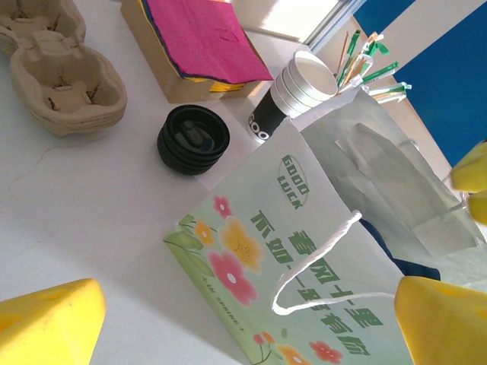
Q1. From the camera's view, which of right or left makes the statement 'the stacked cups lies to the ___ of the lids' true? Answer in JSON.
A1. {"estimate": "right"}

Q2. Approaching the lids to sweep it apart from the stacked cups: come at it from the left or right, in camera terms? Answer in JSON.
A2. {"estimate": "right"}

